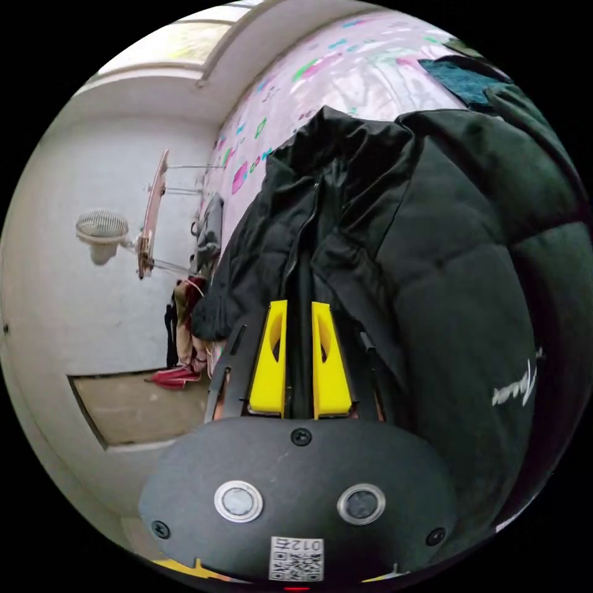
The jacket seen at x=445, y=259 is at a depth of 9.0 centimetres.
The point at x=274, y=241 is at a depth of 29.6 centimetres.
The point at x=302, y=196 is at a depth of 25.4 centimetres.
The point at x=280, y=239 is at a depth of 28.6 centimetres.
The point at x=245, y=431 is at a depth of 4.4 centimetres.
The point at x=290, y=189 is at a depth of 26.0 centimetres.
